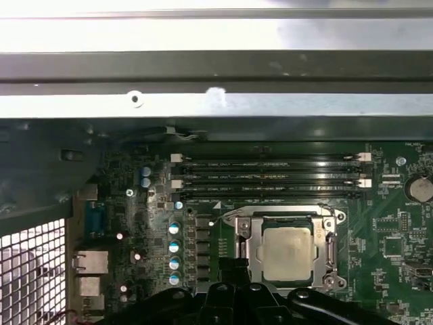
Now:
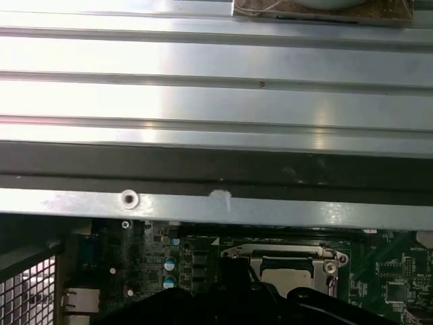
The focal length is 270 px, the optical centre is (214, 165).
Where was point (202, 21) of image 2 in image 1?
out of view
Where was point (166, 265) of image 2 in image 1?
[170, 228]
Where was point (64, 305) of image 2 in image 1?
[75, 267]
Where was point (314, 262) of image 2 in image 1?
[313, 220]
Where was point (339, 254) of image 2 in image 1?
[337, 212]
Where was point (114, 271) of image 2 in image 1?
[120, 237]
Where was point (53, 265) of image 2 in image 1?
[62, 227]
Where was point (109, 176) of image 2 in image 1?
[116, 78]
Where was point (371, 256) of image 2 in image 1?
[367, 213]
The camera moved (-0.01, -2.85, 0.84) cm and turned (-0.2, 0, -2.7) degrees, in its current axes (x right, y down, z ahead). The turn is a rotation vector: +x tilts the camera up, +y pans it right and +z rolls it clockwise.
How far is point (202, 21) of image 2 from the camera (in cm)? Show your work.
Match in image 1: out of view, so can't triangulate
Estimated depth ≈ 24.3 cm
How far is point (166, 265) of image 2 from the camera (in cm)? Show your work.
Match in image 1: (170, 228)
Lens distortion: small
With the camera's turn undone = (170, 228) rotated by (0.2, 0, 2.7) degrees = (167, 225)
Parallax in y = 225 − 265 = -40 px
Pixels from centre = 225 − 165 = 60 px
Depth = (focal length × move down − pixels from centre × move ahead) ÷ parallax = (270 × (-2.85) − 60 × 0.84) ÷ (-40) = (-769.5 − 50.4) ÷ (-40) = -819.9 ÷ (-40) = 20.5 cm
